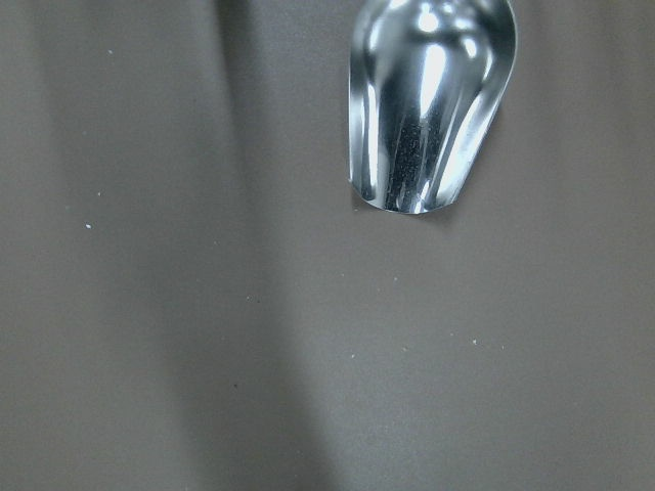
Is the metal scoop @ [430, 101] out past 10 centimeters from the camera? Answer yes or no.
Yes.
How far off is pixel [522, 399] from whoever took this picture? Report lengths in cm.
33 centimeters.
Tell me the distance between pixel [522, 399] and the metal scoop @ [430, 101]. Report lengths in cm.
21 centimeters.
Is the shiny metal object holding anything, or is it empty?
Empty
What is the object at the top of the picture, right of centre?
A shiny metal scoop
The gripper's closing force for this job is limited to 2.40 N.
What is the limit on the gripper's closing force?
2.40 N
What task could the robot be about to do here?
Possibly picking up the scoop
